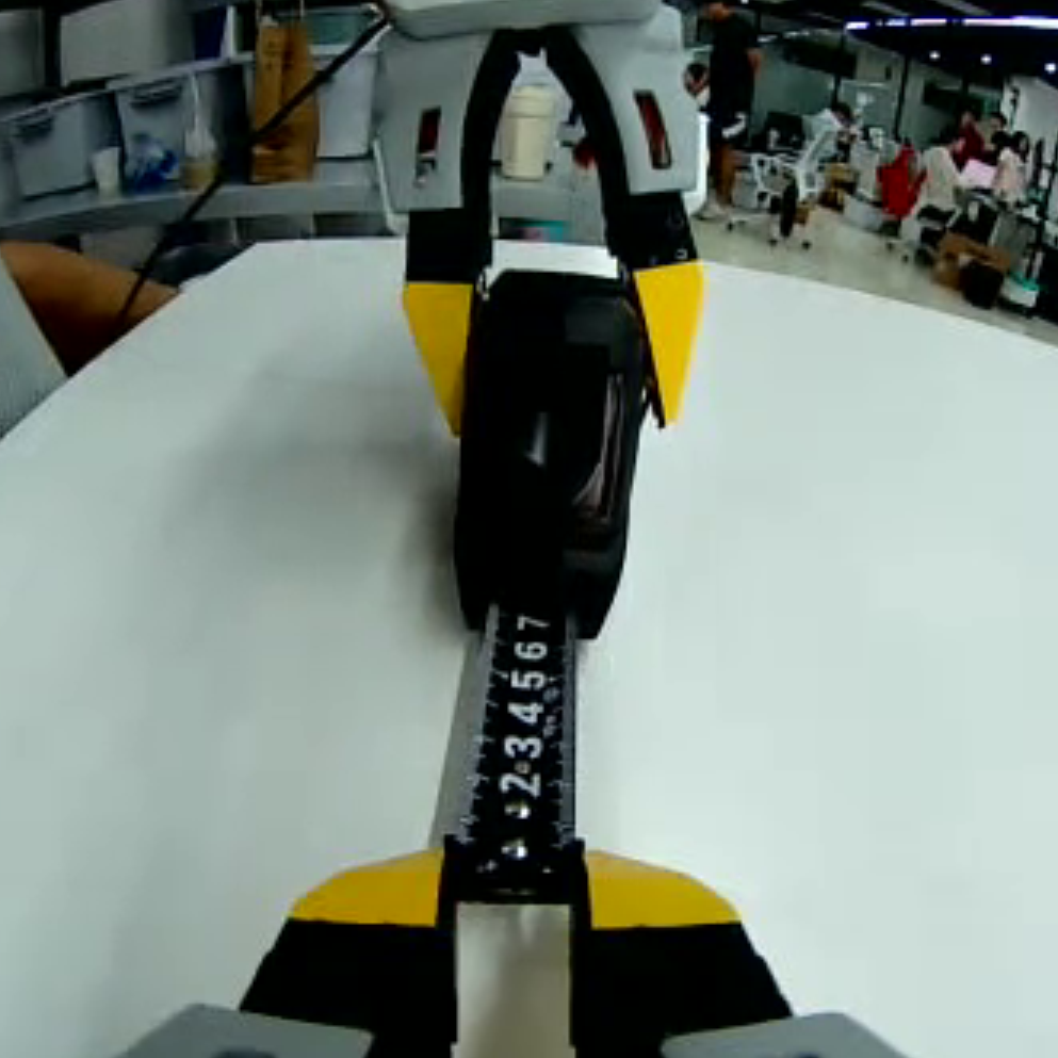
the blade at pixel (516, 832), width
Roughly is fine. 2cm
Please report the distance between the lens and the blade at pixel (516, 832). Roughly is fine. 12cm
